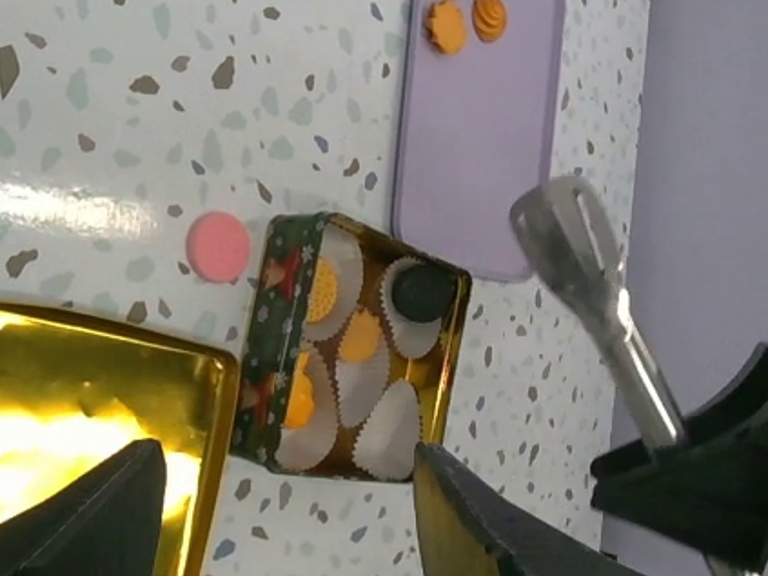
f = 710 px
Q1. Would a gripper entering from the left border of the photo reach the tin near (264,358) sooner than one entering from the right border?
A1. Yes

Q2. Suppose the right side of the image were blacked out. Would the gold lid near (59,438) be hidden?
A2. No

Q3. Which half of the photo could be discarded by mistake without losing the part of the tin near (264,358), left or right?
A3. Right

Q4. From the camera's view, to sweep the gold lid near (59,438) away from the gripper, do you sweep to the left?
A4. Yes

